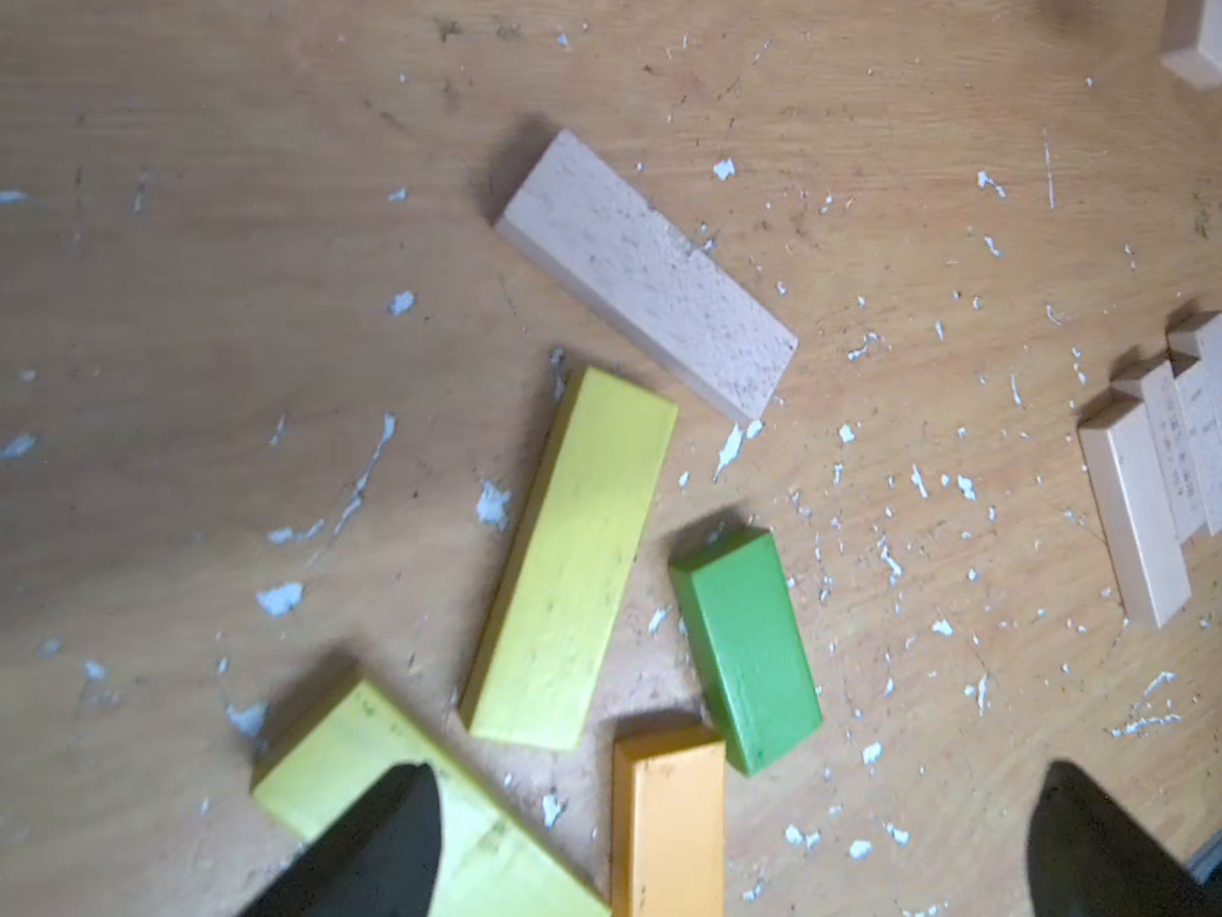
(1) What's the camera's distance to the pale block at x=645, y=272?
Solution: The depth is 0.197m.
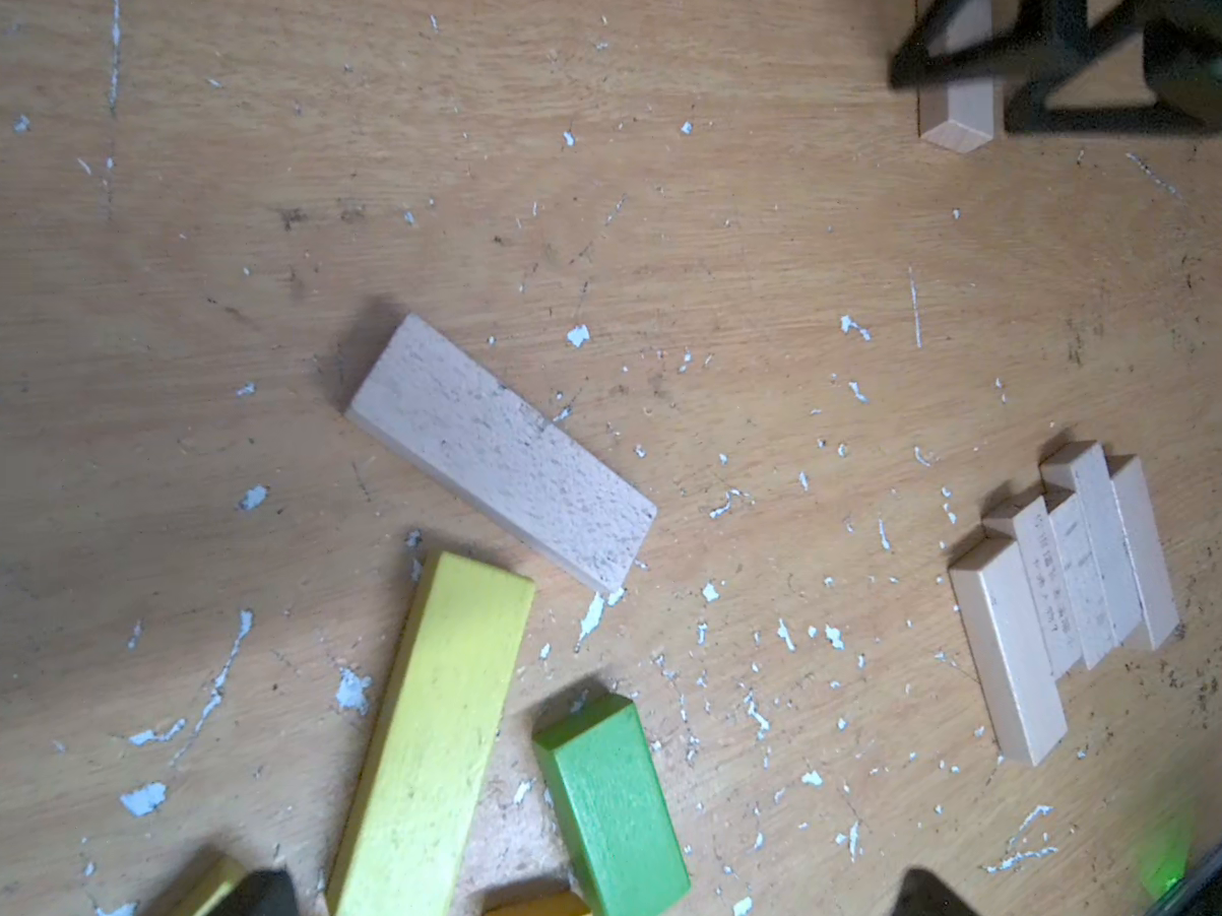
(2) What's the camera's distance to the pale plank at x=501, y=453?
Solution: The depth is 0.187m.
